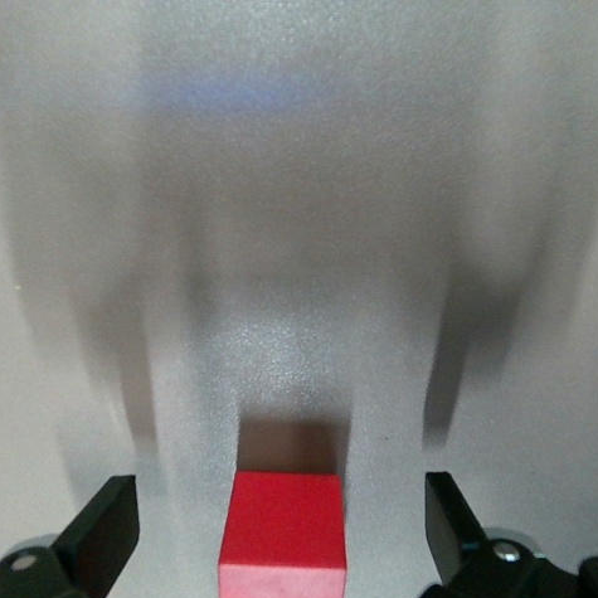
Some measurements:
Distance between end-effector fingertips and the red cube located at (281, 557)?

Something like 1.3 inches.

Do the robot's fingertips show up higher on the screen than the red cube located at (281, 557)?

Yes.

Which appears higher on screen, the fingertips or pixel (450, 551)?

In the photo, the fingertips appear higher than pixel (450, 551).

